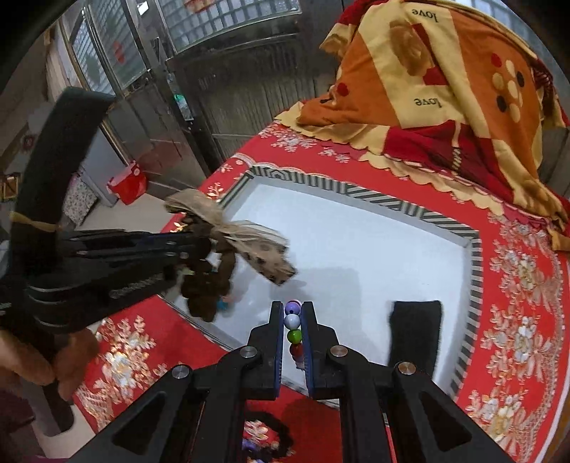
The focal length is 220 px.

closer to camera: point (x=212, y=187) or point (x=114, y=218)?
point (x=212, y=187)
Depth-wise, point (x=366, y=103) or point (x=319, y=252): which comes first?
point (x=319, y=252)
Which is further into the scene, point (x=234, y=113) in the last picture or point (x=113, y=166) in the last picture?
point (x=113, y=166) in the last picture
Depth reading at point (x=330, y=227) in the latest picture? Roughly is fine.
roughly 27 cm
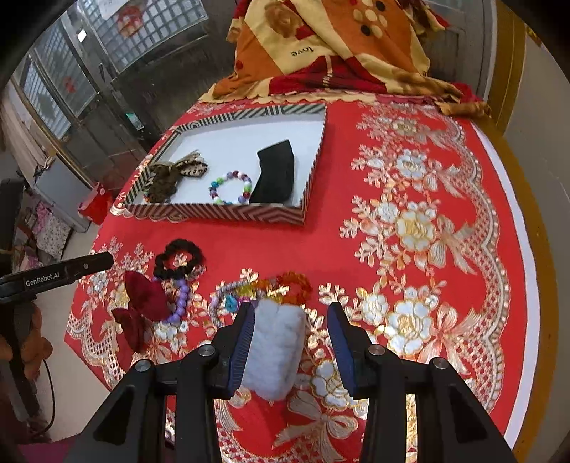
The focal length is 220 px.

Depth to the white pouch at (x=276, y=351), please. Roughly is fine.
roughly 16 cm
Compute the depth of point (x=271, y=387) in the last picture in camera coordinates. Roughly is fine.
roughly 14 cm
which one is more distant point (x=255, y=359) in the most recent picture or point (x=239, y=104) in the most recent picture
point (x=239, y=104) in the most recent picture
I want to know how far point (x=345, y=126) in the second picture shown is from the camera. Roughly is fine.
roughly 32 cm
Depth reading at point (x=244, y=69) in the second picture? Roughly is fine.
roughly 44 cm
